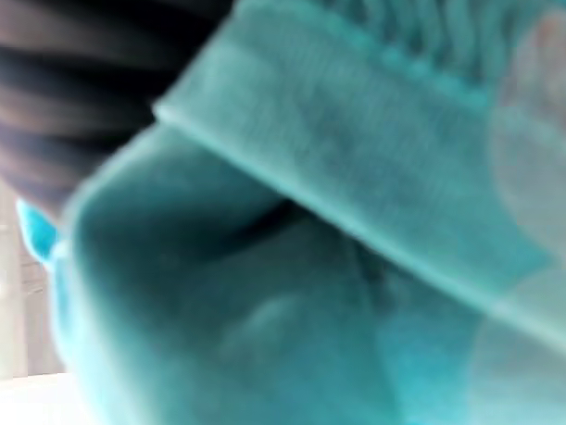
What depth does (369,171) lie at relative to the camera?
0.042 m

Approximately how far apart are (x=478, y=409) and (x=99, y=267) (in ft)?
0.197

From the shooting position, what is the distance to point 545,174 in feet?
0.136

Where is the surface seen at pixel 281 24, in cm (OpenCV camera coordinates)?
(0.0, -2.6, 4.2)

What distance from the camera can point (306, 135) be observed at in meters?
0.042

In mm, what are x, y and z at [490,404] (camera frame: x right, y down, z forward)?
(31, 29, 45)

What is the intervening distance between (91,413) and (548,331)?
0.235 ft

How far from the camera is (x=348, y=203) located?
4.2 centimetres

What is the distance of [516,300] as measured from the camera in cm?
4.2

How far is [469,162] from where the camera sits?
4.2cm

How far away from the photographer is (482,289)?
0.138 ft

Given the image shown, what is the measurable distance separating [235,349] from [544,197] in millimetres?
47

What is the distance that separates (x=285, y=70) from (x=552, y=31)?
3.5 cm

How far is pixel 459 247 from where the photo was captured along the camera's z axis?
0.140 feet

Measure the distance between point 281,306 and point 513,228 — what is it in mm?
34

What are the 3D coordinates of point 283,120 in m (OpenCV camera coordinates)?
(0.000, -0.013, 0.042)

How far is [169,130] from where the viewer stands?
0.044 metres

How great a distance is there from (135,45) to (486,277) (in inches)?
2.42
